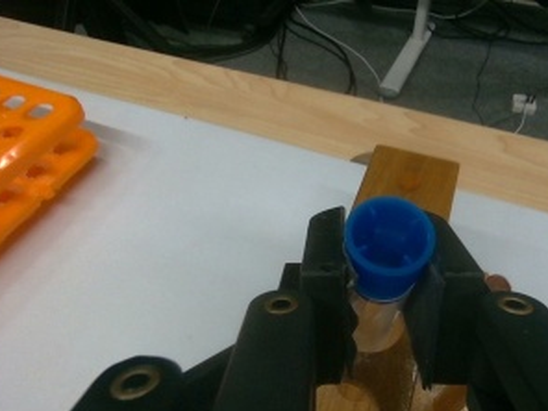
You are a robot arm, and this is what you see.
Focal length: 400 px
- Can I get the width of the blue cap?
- From the image, the width of the blue cap is estimated at 17 mm.
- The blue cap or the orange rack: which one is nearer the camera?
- In the comparison between the blue cap and the orange rack, the closer to the camera is the blue cap.
